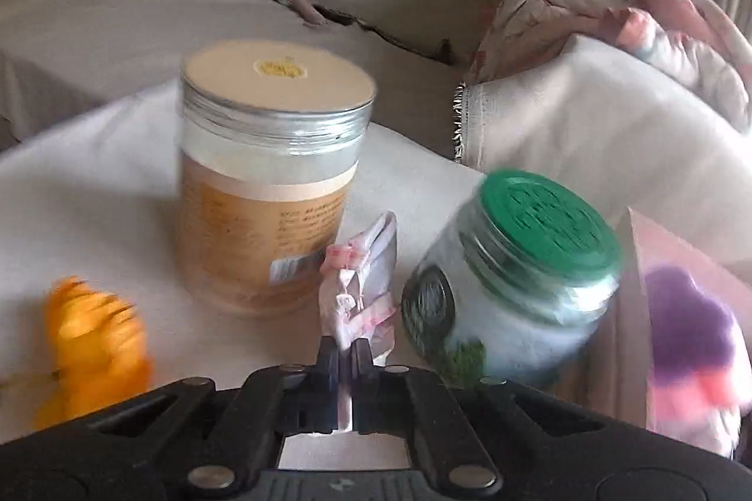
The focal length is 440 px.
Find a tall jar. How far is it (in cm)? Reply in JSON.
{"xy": [275, 116], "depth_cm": 13.7}
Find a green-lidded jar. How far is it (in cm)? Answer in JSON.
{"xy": [514, 285], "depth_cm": 14.8}
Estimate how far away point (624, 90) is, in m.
0.260
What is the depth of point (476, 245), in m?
0.156
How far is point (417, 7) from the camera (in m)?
0.819
